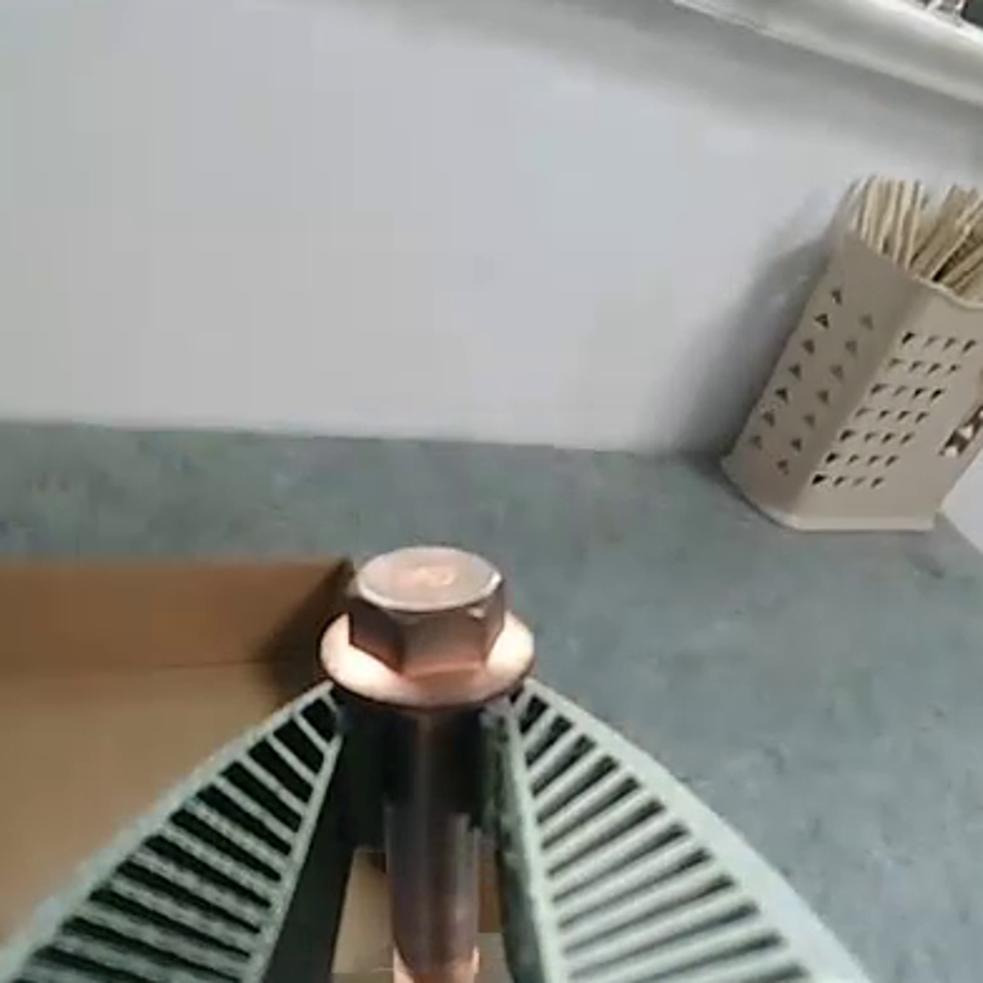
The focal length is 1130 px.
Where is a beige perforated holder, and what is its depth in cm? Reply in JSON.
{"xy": [898, 382], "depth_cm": 63.2}
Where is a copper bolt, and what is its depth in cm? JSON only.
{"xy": [430, 620], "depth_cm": 11.8}
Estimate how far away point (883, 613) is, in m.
0.629
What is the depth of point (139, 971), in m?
0.087
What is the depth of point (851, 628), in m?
0.601
